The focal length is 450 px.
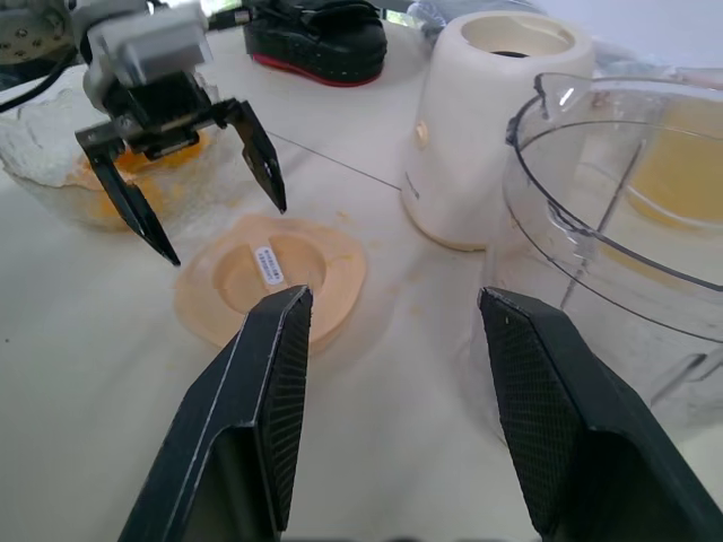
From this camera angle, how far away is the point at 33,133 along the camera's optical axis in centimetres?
38.7

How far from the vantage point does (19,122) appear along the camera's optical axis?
376mm

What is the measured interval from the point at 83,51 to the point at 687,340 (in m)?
0.295

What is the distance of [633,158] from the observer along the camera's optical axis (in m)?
0.210

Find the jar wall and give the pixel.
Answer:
[610,227]

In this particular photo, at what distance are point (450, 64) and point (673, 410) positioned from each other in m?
0.246

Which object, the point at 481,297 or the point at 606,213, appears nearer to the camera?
the point at 481,297

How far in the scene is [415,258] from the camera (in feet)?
1.202

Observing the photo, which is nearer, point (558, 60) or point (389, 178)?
point (558, 60)

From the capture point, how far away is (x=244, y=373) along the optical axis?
65 millimetres

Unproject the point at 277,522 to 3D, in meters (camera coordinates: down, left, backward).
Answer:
(0.039, 0.012, -0.068)

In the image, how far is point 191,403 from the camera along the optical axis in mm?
62

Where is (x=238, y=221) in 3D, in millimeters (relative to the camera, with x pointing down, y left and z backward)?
(-40, 95, -361)

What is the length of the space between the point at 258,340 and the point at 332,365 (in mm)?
230

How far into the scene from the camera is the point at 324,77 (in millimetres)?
585

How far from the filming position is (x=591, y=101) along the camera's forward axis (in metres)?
0.197

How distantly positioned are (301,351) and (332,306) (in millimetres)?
228

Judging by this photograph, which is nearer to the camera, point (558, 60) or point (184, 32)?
point (184, 32)
